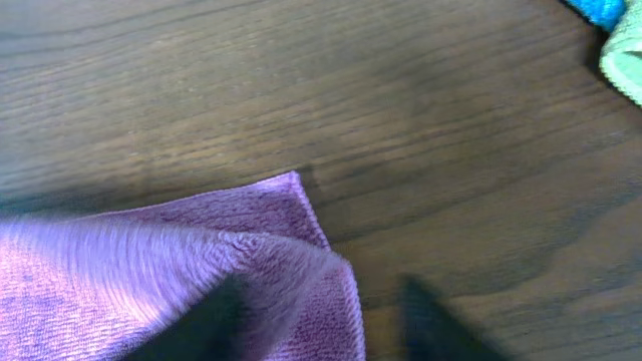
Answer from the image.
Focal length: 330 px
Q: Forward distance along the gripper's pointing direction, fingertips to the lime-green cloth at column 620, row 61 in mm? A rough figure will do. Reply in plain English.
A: About 71 mm along the axis.
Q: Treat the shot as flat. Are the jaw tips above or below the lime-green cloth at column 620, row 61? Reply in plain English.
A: The jaw tips appear below the lime-green cloth at column 620, row 61 in the shot.
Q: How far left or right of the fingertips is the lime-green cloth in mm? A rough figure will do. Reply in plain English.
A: Probably 125 mm right.
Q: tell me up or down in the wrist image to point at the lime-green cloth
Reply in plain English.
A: Should be up.
